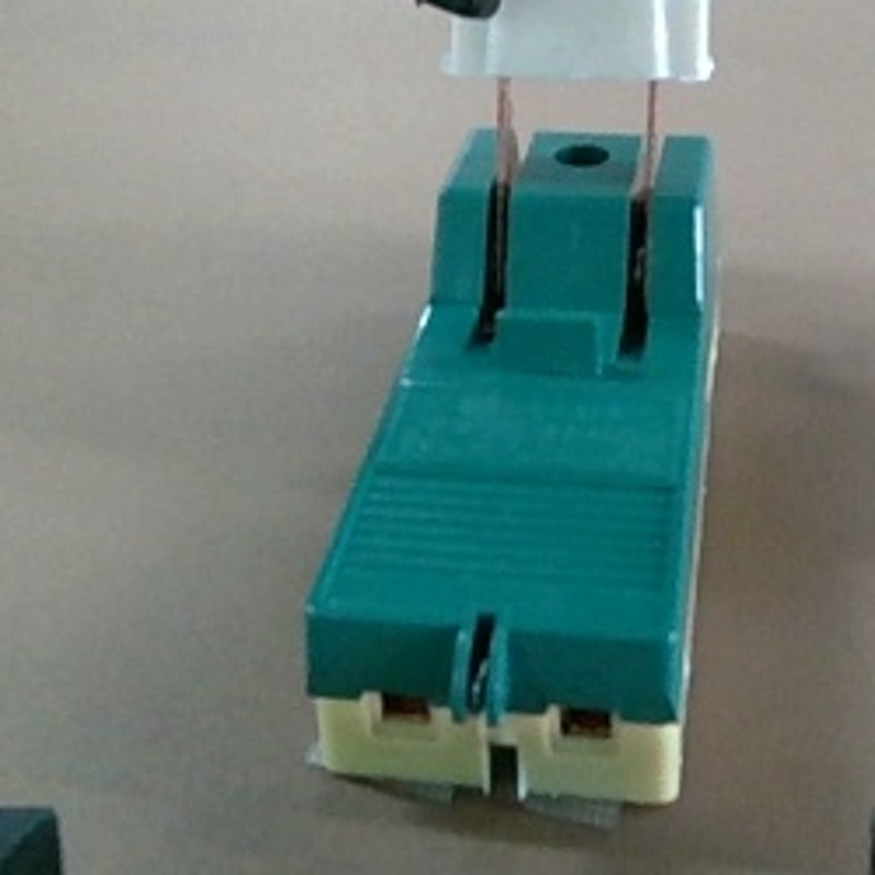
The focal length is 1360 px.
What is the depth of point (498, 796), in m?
0.17
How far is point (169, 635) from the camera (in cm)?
19.2
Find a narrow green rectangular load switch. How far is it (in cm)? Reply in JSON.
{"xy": [505, 589], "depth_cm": 15.8}
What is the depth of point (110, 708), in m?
0.18
